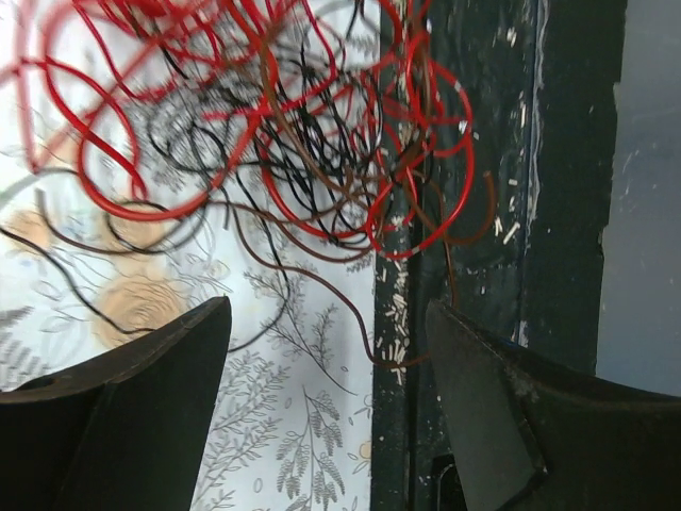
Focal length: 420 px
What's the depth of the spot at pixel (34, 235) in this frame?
176 mm
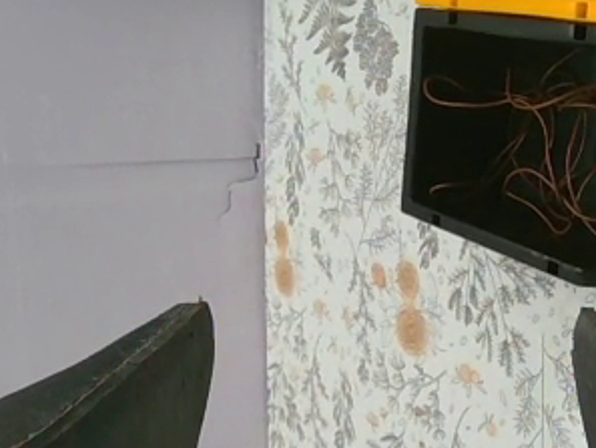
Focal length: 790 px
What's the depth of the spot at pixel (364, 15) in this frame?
615 mm
